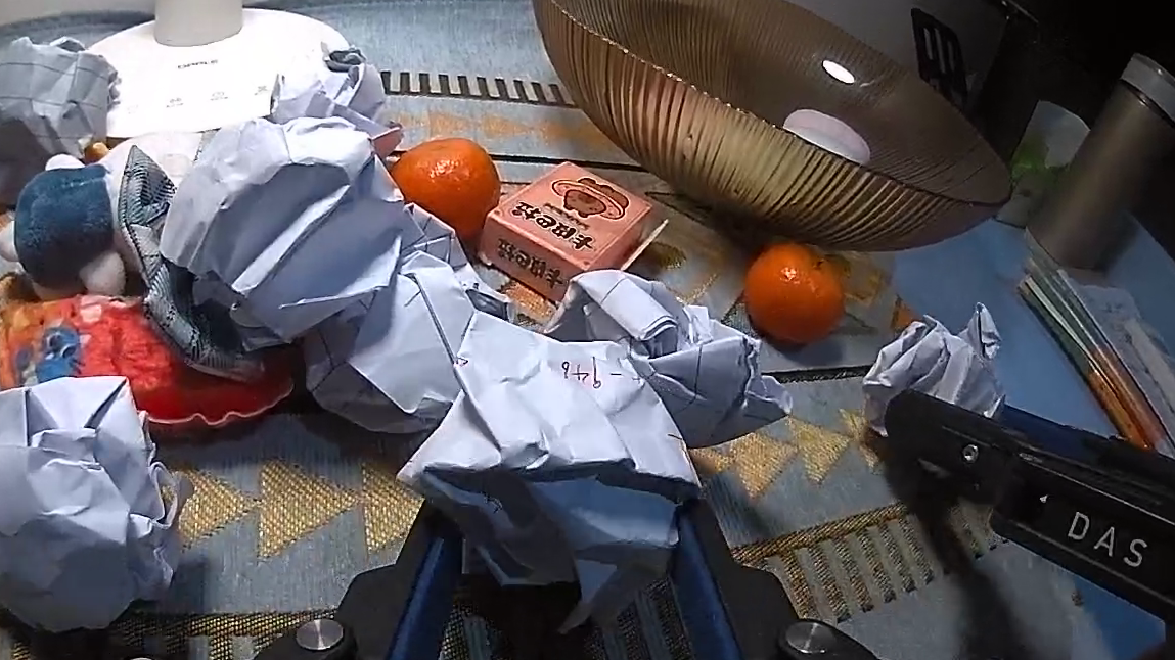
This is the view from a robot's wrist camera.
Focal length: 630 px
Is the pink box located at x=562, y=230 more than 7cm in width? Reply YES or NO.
NO
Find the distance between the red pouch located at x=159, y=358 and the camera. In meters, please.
Roughly 0.13m
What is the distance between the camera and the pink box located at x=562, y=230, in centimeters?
Roughly 21cm
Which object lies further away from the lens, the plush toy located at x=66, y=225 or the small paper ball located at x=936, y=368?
The small paper ball
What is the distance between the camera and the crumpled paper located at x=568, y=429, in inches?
Roughly 4in
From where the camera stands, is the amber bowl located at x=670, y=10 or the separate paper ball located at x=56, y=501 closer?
The separate paper ball
